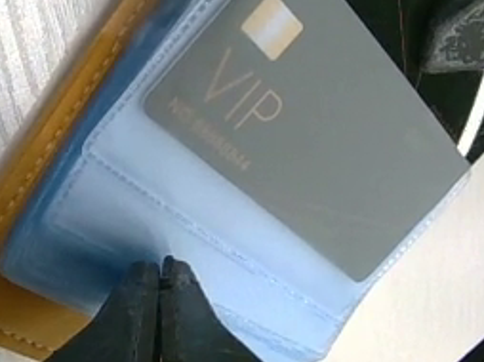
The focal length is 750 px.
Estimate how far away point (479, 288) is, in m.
0.26
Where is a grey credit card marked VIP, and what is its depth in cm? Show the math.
Position in the image: (286, 96)
Endpoints: (250, 196), (381, 47)
Size in the image = √((381 - 250)² + (196 - 47)²) = 198 px
Actual size ≈ 3.9 cm
Depth = focal length × actual size / size in the image = 750 × 3.9 / 198 = 14.8 cm
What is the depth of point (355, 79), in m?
0.15
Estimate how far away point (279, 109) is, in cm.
14.3
